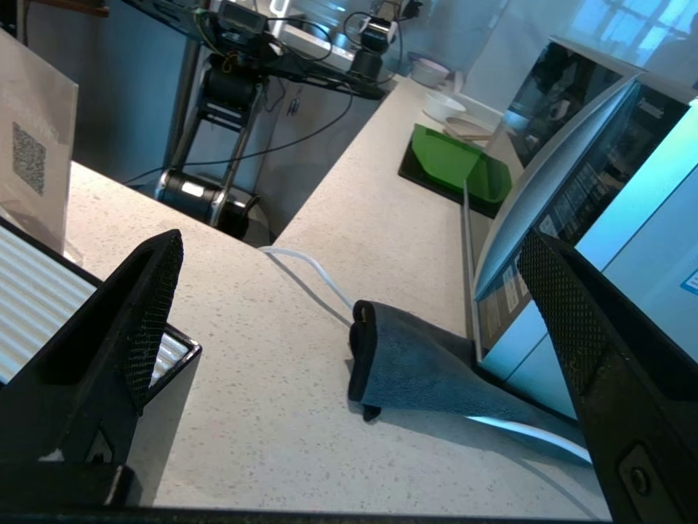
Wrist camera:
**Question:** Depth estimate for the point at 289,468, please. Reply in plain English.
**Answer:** About 0.310 m from the camera.

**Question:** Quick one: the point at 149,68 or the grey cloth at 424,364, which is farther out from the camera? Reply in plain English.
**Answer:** The point at 149,68 is more distant.

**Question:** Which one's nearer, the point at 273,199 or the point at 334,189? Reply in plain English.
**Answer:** The point at 334,189 is closer to the camera.

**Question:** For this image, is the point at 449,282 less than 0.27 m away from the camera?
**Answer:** nope

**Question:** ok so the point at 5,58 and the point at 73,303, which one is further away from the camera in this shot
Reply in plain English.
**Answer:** The point at 5,58 lies farther out.

